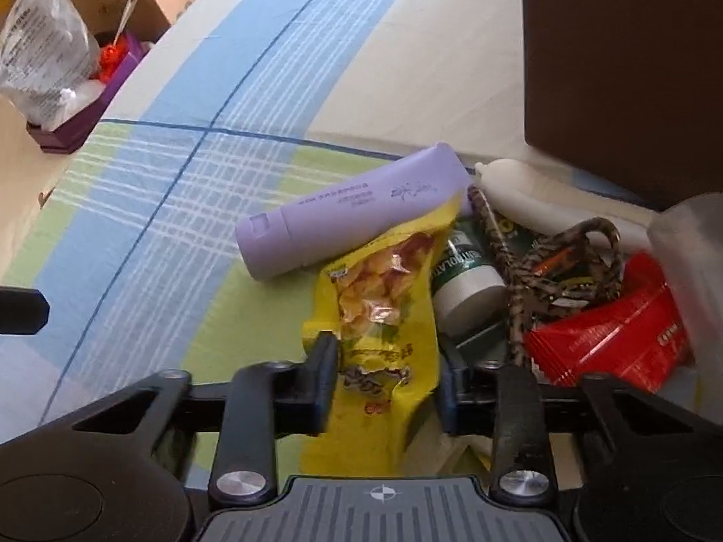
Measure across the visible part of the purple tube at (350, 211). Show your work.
Actual size ≈ 11.1 cm
Edges: (239, 249), (468, 173)
Size in the image = sqrt((468 - 239)^2 + (249 - 173)^2) = 241 px
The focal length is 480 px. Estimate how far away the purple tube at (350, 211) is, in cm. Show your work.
Distance = focal length * actual size / size in the image = 480 * 11.1 / 241 = 22.1 cm
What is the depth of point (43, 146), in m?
0.843
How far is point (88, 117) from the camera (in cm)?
80.2
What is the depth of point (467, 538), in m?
0.047
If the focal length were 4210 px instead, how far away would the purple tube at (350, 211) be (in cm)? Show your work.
Distance = focal length * actual size / size in the image = 4210 * 11.1 / 241 = 193.9 cm
